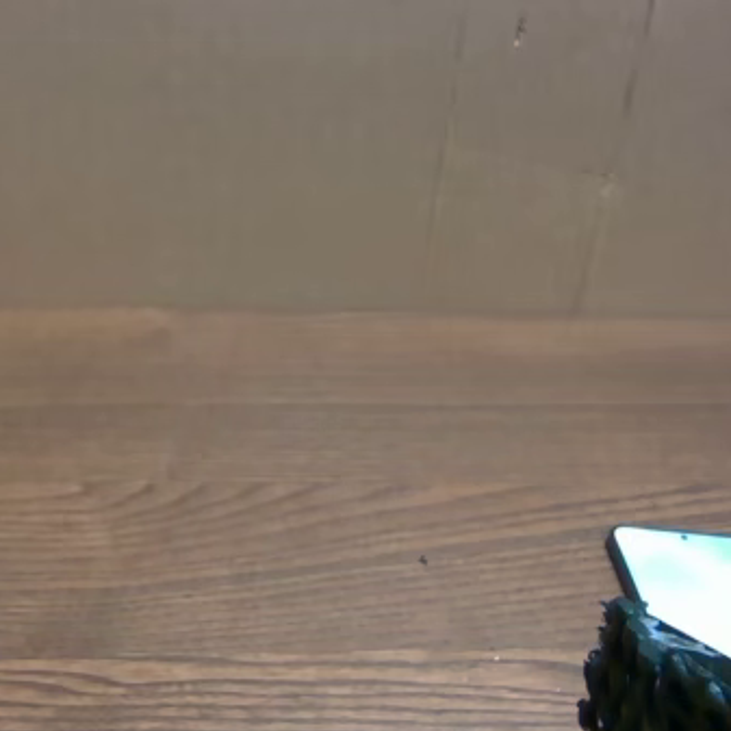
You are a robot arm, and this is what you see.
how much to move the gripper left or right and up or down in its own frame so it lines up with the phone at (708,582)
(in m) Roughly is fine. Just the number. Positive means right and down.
(0.21, 0.15)
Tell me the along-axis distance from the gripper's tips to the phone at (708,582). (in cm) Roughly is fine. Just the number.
19
